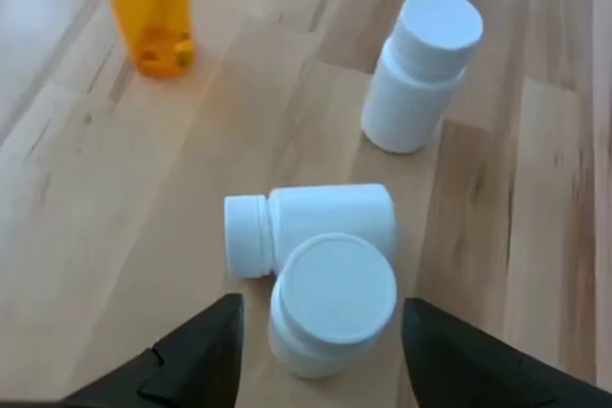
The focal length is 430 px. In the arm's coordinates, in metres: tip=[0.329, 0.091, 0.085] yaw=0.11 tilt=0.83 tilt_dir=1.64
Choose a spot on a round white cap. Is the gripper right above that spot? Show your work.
Round white cap: pixel (325, 304)
Spot straight below the gripper: (323, 338)
Gap right in the image ≈ 0.000 m
Gap up in the image ≈ 0.010 m
Image right, in the arm's axes = (cos(yaw), sin(yaw)) = (cos(0.11), sin(0.11)) = (0.994, 0.110)
Image up, in the arm's axes = (-sin(yaw), cos(yaw)) = (-0.110, 0.994)
Move = gap right × image right + gap up × image up = 0.000 × (0.994, 0.110) + 0.010 × (-0.110, 0.994) = (-0.001, 0.010) m
New position = tip + move = (0.329, 0.091) + (-0.001, 0.010) = (0.328, 0.101) m
Distance to move = √((-0.001)² + 0.010²) = 0.010 m
Lined up (within 0.02 m)? 0.010 < 0.02, so yes
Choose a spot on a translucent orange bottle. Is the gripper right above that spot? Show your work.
Translucent orange bottle: pixel (157, 32)
Spot straight below the gripper: (323, 338)
Gap right in the image ≈ -0.078 m
Gap up in the image ≈ 0.169 m
Image right, in the arm's axes = (cos(yaw), sin(yaw)) = (cos(0.11), sin(0.11)) = (0.994, 0.110)
Image up, in the arm's axes = (-sin(yaw), cos(yaw)) = (-0.110, 0.994)
Move = gap right × image right + gap up × image up = -0.078 × (0.994, 0.110) + 0.169 × (-0.110, 0.994) = (-0.096, 0.159) m
New position = tip + move = (0.329, 0.091) + (-0.096, 0.159) = (0.233, 0.250) m
Distance to move = √((-0.096)² + 0.159²) = 0.186 m
Lined up (within 0.02 m)? 0.186 ≥ 0.02, so no
